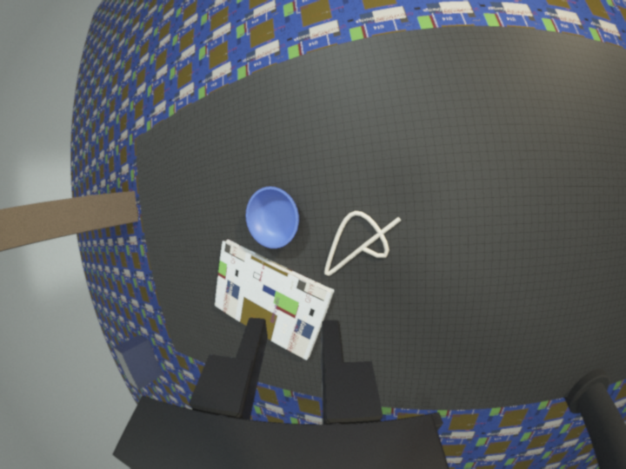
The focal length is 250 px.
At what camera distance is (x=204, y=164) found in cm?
40.3

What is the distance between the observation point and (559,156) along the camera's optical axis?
194 millimetres

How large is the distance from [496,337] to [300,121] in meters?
0.399

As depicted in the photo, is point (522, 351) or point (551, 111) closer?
point (551, 111)

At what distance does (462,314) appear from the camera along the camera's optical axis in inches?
10.97

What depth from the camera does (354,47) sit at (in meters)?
0.271

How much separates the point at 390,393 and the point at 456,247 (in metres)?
0.251

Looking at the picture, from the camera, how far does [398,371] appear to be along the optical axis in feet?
1.074

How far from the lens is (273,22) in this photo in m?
1.022

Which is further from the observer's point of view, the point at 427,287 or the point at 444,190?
the point at 427,287

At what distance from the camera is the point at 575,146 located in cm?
18.0

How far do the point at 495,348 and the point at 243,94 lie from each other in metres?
0.529

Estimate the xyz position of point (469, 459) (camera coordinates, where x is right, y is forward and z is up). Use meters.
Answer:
(1.039, 0.980, -1.488)

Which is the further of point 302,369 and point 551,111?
point 302,369

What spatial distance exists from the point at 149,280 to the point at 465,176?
2294 millimetres

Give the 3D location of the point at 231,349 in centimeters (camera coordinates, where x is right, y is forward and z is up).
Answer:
(-16.5, 46.2, -23.3)

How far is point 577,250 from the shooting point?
19.9 centimetres
